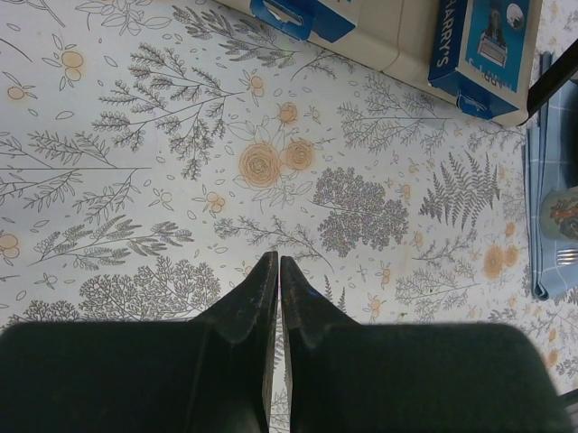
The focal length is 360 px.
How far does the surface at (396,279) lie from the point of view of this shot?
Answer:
approx. 15.6 inches
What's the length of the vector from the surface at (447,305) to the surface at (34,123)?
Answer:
approx. 18.1 inches
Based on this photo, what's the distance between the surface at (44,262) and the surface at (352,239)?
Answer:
approx. 10.5 inches
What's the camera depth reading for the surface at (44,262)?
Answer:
approx. 9.5 inches
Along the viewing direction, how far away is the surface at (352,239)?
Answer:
approx. 14.4 inches
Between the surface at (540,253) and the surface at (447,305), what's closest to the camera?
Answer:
the surface at (447,305)
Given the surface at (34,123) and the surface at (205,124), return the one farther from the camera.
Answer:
the surface at (205,124)
